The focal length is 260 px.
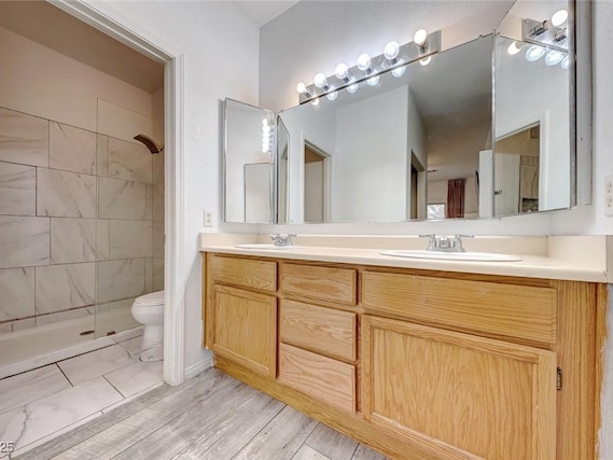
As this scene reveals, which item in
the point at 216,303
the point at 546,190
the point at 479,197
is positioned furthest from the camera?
the point at 216,303

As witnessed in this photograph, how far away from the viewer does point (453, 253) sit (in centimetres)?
113

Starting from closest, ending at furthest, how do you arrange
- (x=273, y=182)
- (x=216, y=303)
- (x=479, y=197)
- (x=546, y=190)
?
1. (x=546, y=190)
2. (x=479, y=197)
3. (x=216, y=303)
4. (x=273, y=182)

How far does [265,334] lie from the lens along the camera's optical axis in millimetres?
1347

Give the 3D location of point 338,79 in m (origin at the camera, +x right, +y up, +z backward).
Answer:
(0.20, 0.97, -1.70)

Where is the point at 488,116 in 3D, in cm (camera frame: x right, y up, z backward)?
(85, 53, -126)

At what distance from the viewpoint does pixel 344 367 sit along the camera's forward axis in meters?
1.09

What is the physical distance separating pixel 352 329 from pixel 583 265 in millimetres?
730

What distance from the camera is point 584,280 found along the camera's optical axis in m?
0.68

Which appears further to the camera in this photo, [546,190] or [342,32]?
[342,32]

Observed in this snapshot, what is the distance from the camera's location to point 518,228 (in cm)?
121

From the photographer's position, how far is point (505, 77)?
121 centimetres

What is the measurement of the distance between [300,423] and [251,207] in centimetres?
135

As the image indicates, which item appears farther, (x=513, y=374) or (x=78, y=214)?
(x=78, y=214)

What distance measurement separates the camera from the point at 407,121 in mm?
1489

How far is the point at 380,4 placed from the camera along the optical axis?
157 centimetres

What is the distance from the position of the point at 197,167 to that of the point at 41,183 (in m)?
1.56

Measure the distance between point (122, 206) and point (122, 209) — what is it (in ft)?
0.11

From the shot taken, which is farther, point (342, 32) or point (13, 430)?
point (342, 32)

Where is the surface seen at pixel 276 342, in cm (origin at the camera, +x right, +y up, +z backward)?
(-15, -56, -130)

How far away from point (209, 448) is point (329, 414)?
526mm

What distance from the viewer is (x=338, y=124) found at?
172 cm

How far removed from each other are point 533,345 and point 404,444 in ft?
2.06
